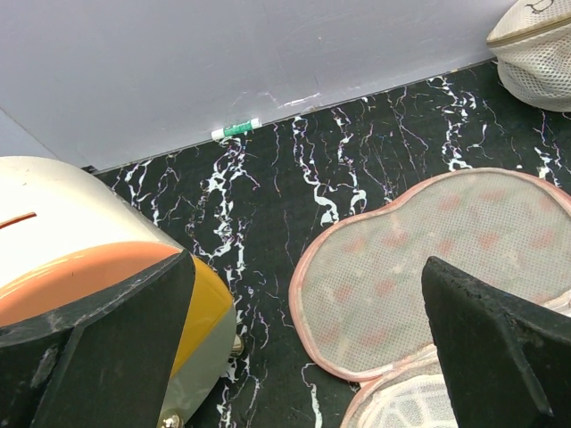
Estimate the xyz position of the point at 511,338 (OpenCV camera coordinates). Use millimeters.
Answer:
(48, 27, 79)

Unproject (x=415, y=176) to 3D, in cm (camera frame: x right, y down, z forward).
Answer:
(16.0, -4.6, 46.4)

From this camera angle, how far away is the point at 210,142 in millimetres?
618

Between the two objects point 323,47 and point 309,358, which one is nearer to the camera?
point 309,358

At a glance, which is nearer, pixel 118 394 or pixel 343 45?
pixel 118 394

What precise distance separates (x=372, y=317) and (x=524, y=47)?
0.35 m

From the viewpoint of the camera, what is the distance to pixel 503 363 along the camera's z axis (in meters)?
0.08

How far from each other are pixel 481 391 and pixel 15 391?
0.10m

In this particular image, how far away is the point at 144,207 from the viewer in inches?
22.68

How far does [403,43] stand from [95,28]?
1.345ft

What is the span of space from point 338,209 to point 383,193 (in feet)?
0.19

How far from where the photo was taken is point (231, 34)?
51.9 centimetres

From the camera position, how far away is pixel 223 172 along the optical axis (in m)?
0.57

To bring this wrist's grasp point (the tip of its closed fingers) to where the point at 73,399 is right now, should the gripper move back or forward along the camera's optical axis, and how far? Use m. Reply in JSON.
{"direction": "back", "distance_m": 0.070}

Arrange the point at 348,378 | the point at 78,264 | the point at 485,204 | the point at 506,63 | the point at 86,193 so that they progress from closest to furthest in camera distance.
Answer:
the point at 78,264, the point at 86,193, the point at 348,378, the point at 485,204, the point at 506,63

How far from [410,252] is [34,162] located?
0.36 metres

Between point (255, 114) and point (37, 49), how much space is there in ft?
0.97

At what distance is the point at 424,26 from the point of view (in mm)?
522

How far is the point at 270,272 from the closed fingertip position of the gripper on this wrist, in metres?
0.31

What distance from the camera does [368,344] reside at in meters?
0.37

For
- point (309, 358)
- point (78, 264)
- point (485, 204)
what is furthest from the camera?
point (485, 204)

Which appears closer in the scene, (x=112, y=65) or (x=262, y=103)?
(x=112, y=65)

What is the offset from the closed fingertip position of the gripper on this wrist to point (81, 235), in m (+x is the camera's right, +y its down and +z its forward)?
(-0.130, -0.007, 0.091)

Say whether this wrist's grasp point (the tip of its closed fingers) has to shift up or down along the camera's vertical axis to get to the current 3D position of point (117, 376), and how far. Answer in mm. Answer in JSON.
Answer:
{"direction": "down", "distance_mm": 19}

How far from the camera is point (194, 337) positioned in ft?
1.01

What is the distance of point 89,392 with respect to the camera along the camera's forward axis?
84 millimetres

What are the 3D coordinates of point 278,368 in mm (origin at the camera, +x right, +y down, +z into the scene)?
(-6, 155, 385)
